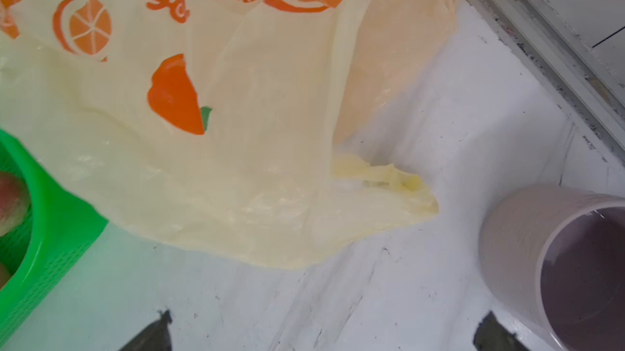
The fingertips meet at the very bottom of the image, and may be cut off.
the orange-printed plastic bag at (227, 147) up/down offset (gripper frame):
Up by 1.5 cm.
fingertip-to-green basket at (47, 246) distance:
25.6 cm.
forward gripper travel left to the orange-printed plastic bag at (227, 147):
9.3 cm.
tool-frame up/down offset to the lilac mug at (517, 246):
Down by 4.7 cm.
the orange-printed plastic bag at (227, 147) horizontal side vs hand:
Left.
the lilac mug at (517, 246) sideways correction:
Right by 11.6 cm.
